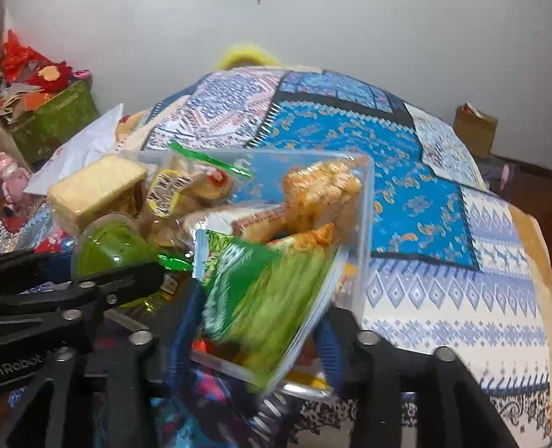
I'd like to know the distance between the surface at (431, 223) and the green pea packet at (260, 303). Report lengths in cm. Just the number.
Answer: 20.5
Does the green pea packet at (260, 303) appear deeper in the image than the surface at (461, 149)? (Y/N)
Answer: N
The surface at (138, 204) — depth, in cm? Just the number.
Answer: 18.5
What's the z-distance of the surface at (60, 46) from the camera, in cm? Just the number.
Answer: 98.8
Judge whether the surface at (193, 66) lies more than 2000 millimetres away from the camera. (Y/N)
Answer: N
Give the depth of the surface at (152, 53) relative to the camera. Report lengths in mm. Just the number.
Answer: 1092
